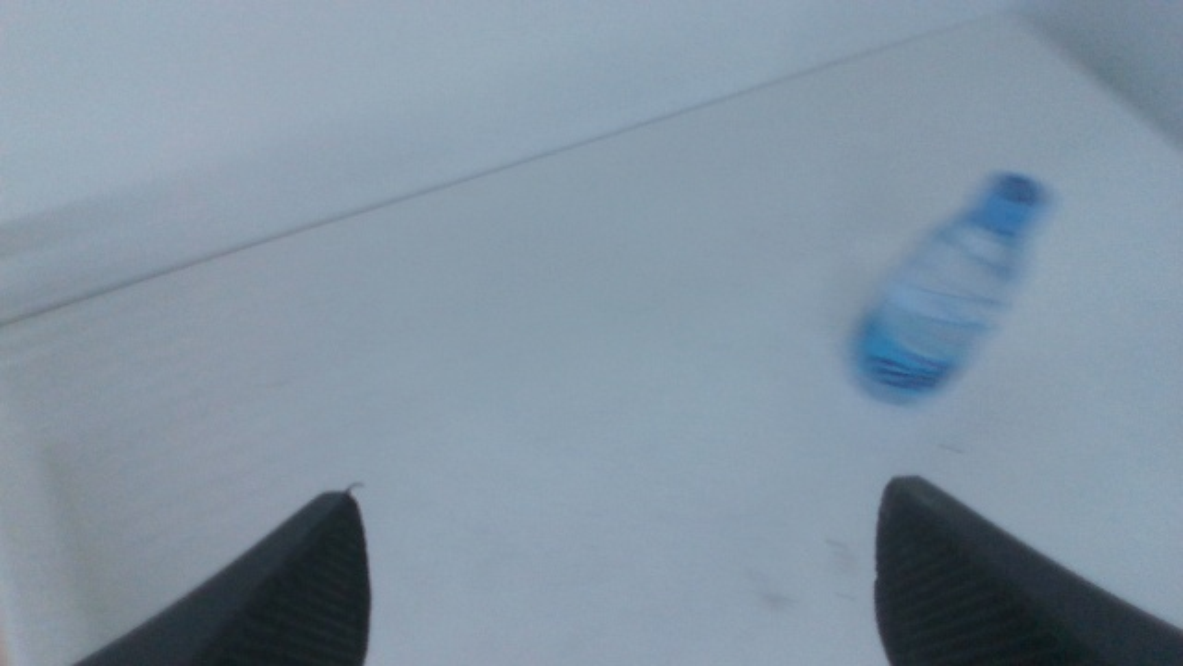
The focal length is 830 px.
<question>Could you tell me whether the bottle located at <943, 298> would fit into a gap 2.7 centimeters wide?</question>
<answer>no</answer>
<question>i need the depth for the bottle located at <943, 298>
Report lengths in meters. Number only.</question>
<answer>0.450</answer>
